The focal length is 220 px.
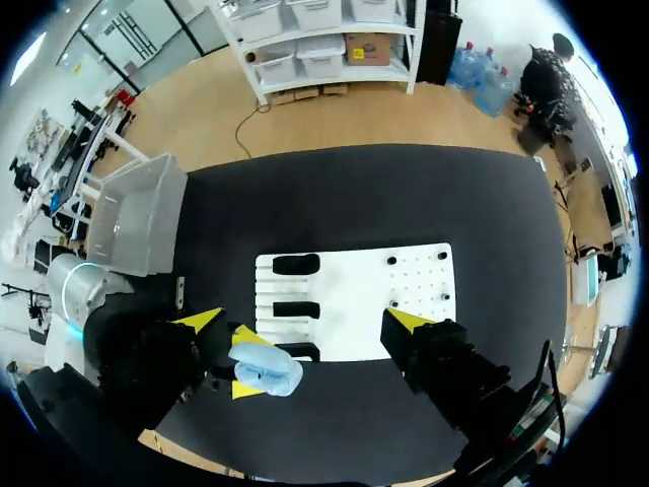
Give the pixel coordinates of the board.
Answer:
(355, 275)

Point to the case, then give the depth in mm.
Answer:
[266, 370], 130 mm

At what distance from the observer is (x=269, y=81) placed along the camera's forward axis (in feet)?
4.06

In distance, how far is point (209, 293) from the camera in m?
0.33

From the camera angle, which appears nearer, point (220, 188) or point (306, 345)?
point (306, 345)

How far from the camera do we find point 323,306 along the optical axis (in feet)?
0.93

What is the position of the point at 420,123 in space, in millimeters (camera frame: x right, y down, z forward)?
(722, -760, 1155)

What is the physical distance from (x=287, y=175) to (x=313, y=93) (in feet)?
4.48

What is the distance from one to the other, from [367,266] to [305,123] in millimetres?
1312

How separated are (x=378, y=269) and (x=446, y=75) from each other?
182.0 cm

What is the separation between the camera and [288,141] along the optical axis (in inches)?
51.12

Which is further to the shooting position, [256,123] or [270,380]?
[256,123]

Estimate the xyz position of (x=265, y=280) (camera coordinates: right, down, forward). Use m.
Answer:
(-0.069, 0.064, 0.309)

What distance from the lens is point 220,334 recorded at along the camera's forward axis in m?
0.09

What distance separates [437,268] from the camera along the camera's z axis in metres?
0.27

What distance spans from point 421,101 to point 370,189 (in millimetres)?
1451

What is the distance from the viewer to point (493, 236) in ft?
0.87

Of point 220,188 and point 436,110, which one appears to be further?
point 436,110

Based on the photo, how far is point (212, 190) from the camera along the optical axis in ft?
1.25
